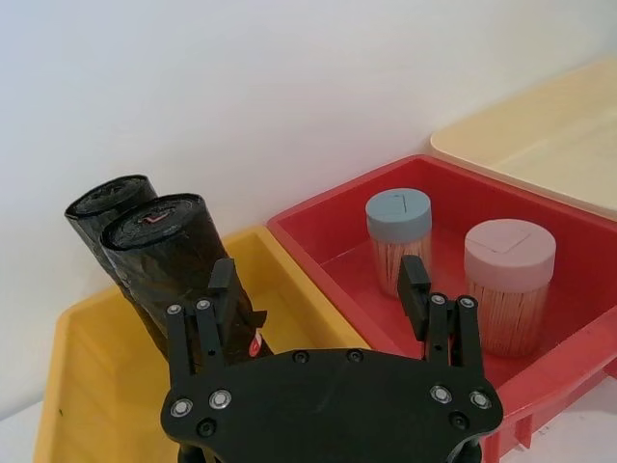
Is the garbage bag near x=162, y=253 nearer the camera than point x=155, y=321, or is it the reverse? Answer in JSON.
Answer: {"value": "garbage bag near x=162, y=253"}
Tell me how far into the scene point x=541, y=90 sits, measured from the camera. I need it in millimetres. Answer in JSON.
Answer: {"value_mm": 464}
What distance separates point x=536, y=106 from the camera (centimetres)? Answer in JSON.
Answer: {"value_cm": 47.0}
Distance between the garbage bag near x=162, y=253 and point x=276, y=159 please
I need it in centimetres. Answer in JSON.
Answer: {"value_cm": 20.3}
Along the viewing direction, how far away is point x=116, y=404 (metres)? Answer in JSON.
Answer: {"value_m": 0.297}
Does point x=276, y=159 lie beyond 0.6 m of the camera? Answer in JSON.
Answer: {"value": false}
